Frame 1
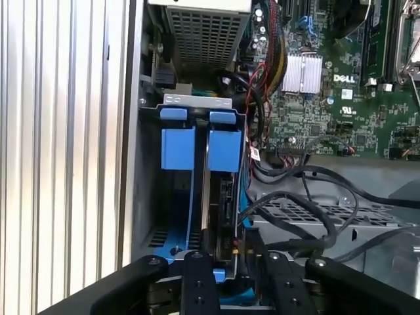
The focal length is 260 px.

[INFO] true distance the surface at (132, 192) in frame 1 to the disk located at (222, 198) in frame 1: 0.057 meters
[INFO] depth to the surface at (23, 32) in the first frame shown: 0.301 meters
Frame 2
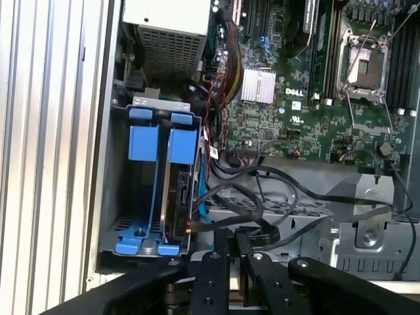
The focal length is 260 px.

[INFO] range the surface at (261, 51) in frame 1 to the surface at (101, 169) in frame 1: 0.234 meters
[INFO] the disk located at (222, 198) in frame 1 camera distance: 0.169 meters
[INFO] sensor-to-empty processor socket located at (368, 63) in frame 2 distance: 0.370 meters
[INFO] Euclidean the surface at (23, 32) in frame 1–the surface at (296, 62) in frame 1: 0.320 meters
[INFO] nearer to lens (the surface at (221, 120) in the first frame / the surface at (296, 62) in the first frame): the surface at (221, 120) in the first frame
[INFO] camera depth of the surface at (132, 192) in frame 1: 0.157 meters
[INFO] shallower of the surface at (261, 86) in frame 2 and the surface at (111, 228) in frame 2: the surface at (111, 228) in frame 2
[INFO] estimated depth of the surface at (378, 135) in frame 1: 0.314 meters
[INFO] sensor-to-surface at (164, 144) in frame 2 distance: 0.212 meters
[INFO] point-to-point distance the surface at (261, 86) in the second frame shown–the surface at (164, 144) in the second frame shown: 0.187 meters
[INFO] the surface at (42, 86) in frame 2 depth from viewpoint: 0.324 meters
